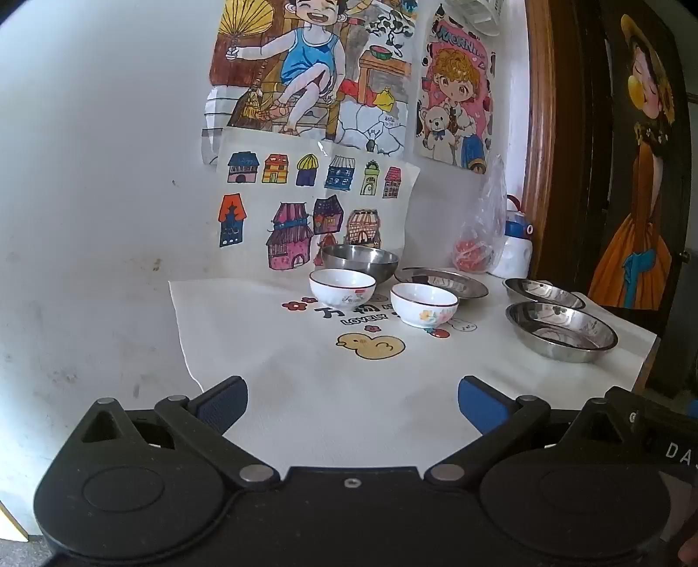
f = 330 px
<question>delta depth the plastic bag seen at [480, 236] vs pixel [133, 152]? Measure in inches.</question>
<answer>Roughly 12.6 inches</answer>
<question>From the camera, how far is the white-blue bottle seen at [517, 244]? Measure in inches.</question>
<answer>Roughly 25.9 inches</answer>
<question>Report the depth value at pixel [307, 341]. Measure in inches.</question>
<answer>Roughly 12.9 inches</answer>
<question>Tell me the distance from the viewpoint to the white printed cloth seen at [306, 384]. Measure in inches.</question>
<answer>Roughly 10.1 inches</answer>
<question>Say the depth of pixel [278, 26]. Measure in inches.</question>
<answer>Roughly 14.5 inches</answer>
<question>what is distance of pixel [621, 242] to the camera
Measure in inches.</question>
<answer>Roughly 32.5 inches</answer>
